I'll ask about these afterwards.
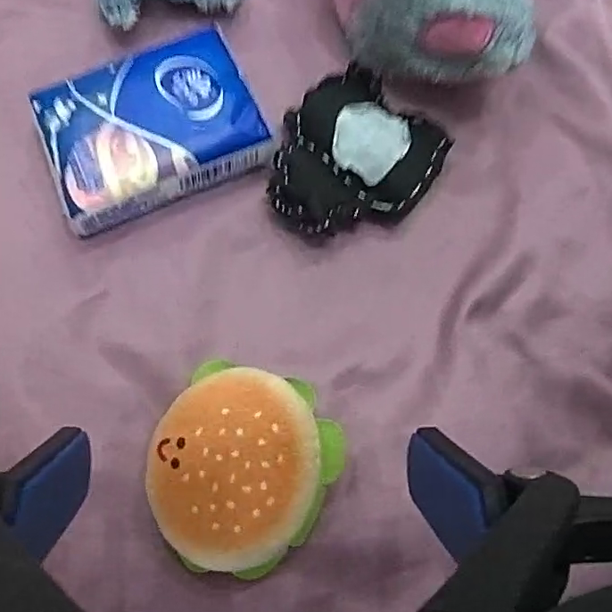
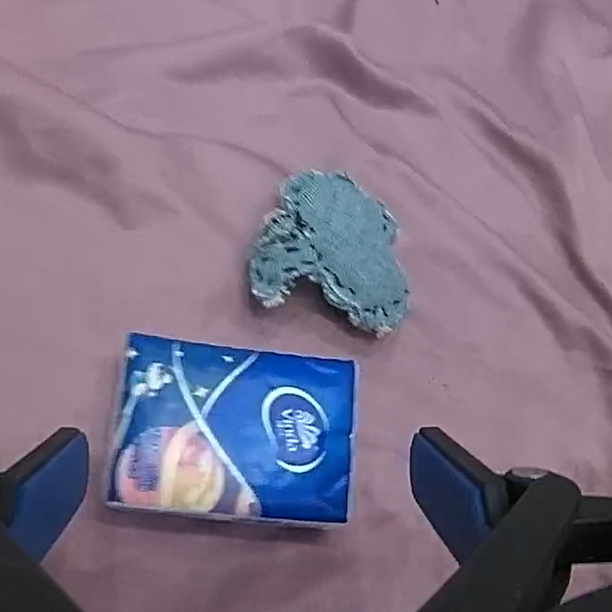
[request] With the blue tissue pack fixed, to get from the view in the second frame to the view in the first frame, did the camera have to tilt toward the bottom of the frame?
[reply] Yes.
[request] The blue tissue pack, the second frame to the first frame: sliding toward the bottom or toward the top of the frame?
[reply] Toward the top.
